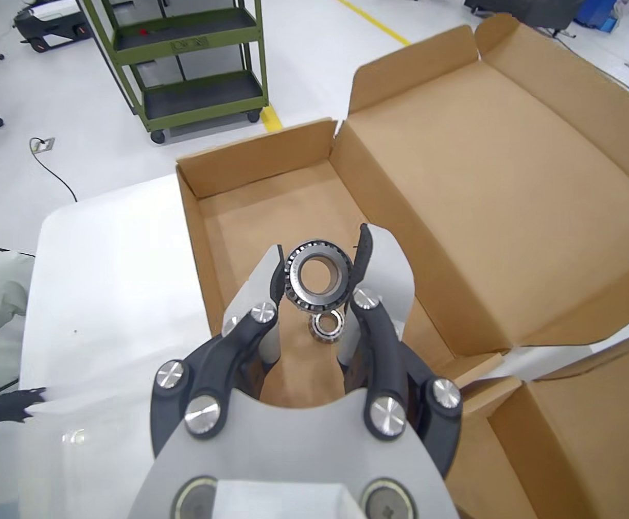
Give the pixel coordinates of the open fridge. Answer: I can't tell, because I don't see any open fridge.
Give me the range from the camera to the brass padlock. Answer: I don't see the brass padlock anywhere in the frame.
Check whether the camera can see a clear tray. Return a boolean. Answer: False
Give a pixel on the smaller bearing, and its distance along the optical axis in inches. Answer: (314,326), 9.5 inches
distance from camera to the surface at (482,331)? Answer: 7.9 inches.
